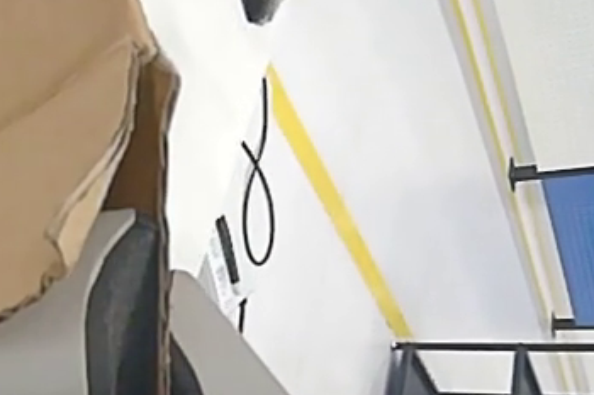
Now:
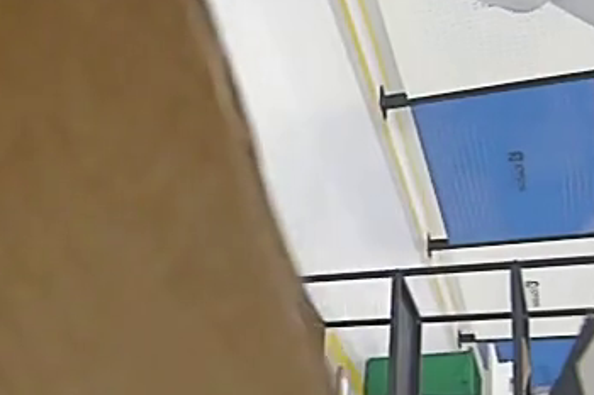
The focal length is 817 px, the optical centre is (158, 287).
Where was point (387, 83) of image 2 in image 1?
[517, 155]
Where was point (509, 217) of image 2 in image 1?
out of view
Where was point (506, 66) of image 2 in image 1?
out of view
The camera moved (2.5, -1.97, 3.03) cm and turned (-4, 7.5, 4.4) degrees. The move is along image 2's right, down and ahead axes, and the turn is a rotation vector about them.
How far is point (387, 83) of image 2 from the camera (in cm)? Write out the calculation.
Same point in image 1: (517, 155)
Lens distortion: small
With the camera's turn undone = (517, 155) rotated by (4, -7.5, -4.4) degrees = (387, 81)
Parallax in y = 81 - 83 = -2 px, too small to triangulate
Depth ≈ 398.2 cm
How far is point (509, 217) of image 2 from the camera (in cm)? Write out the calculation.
Same point in image 1: out of view, so can't triangulate
Depth ≈ 432.7 cm
